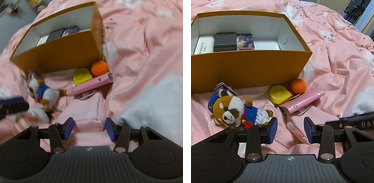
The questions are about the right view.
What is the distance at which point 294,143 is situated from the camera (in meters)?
0.256

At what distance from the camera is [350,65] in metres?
0.343

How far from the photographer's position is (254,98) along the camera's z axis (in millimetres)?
305

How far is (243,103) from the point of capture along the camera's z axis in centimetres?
22.8

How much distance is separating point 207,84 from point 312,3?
1235 mm

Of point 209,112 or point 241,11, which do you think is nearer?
point 209,112

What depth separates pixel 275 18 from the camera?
1.242 feet

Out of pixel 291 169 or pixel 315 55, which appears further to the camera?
pixel 315 55

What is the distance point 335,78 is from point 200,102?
36.2 cm

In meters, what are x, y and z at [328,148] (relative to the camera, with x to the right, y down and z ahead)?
(0.027, 0.034, 0.066)

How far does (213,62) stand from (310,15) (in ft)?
2.677

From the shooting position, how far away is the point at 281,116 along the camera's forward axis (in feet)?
0.970

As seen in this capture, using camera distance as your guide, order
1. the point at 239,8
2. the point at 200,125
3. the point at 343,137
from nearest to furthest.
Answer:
the point at 343,137, the point at 200,125, the point at 239,8

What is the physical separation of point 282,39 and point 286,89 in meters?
0.189

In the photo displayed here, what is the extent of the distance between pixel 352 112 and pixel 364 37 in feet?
1.785

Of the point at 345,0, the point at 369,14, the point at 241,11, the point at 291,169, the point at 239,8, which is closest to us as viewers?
the point at 291,169

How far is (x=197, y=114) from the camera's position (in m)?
0.209

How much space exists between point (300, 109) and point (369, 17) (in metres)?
3.593

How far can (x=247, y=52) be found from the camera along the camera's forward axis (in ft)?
0.711

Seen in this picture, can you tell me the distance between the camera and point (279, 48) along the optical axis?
43.6cm

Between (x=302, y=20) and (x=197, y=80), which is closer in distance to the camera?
(x=197, y=80)

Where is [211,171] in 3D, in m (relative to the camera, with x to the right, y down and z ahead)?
(-0.035, 0.038, 0.044)

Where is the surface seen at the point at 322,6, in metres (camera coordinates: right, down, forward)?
(0.398, -0.874, 1.012)
